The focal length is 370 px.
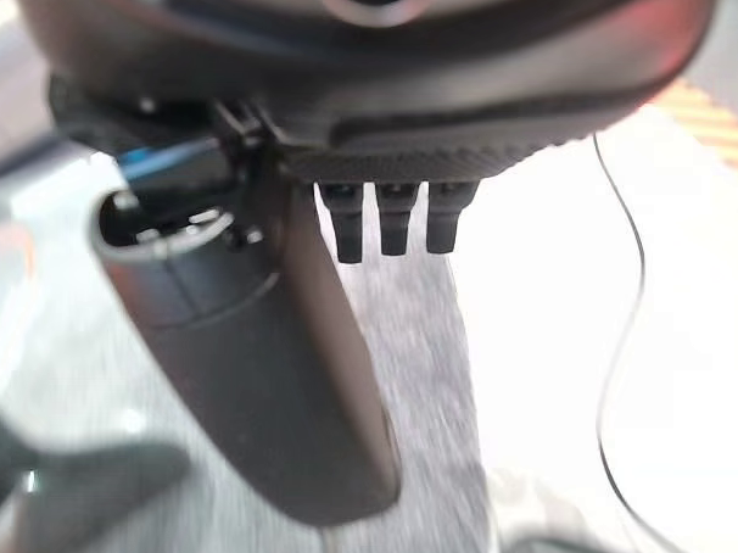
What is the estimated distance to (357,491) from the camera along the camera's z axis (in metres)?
0.09

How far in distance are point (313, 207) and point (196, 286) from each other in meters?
0.04

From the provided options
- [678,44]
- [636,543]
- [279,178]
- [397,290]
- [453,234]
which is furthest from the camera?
[397,290]

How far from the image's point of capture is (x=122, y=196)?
0.196ft

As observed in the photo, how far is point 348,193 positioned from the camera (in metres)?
0.11

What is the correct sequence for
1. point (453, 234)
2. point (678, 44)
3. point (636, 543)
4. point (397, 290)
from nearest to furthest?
point (678, 44), point (453, 234), point (636, 543), point (397, 290)

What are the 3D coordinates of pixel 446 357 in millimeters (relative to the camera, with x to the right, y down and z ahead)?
(79, 83, 374)

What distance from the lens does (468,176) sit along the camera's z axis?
7.0 cm

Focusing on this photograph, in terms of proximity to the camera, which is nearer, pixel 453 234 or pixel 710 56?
pixel 453 234

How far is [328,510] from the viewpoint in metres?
0.09

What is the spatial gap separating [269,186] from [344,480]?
6.9cm

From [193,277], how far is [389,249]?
0.10 metres

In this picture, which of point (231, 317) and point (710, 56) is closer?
point (231, 317)

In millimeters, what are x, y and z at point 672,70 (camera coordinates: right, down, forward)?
(39, -26, 48)

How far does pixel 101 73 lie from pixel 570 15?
5.5cm

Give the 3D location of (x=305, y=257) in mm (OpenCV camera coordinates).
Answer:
(-12, -4, 69)

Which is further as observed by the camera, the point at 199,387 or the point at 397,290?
the point at 397,290

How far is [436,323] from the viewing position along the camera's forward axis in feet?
1.31

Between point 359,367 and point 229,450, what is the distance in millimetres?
33

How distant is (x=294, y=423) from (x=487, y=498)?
0.29 metres

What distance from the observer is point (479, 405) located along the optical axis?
341 mm

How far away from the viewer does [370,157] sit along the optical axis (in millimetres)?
61

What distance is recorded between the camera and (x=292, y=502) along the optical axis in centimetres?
8.7
